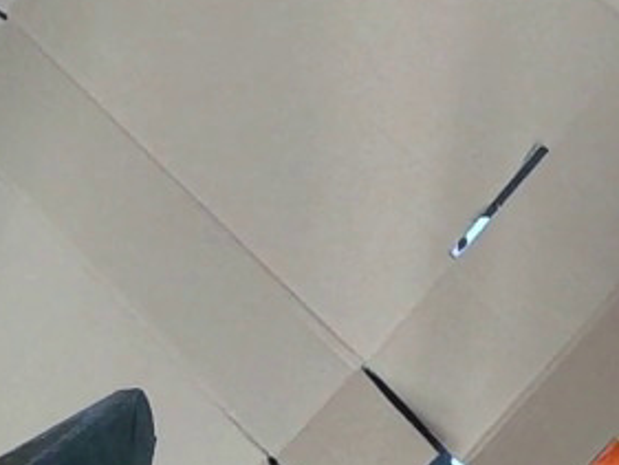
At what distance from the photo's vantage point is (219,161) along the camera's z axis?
41.0 cm

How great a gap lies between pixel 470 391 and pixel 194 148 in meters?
0.17

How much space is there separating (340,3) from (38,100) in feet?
0.54

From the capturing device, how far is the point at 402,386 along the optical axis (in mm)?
367

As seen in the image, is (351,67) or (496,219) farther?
(351,67)

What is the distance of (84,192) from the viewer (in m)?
0.44

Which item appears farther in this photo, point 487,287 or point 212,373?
point 212,373

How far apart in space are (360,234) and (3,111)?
204 millimetres

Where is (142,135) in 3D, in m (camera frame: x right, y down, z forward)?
(-0.079, -0.046, 0.427)

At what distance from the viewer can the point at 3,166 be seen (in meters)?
0.46

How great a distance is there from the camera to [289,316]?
1.277 ft

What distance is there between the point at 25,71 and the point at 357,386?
0.23 m

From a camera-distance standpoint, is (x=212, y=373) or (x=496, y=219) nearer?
(x=496, y=219)

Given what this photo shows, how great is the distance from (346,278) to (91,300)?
133 mm

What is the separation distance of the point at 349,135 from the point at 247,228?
6.3 cm

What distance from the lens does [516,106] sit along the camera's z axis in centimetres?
35.8

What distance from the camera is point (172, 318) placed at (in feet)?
1.35

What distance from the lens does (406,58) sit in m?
0.38

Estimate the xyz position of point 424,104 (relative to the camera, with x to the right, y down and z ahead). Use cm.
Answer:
(5.0, -5.5, 37.3)

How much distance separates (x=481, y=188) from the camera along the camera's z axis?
36.1cm

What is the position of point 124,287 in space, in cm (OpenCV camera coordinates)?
(-8.8, 2.7, 42.4)
